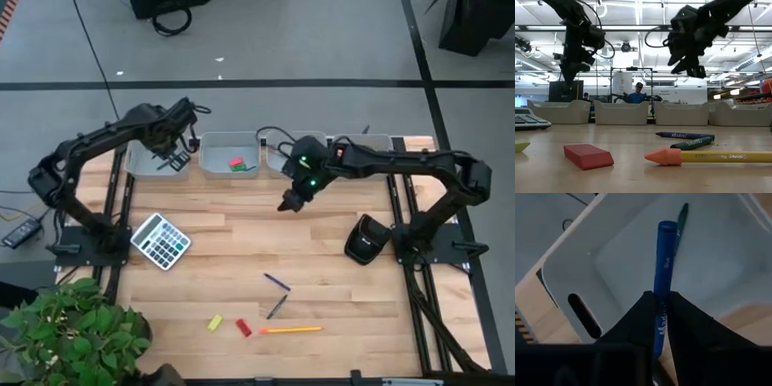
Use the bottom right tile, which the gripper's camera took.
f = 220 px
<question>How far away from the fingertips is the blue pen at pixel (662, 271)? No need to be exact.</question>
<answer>~2cm</answer>
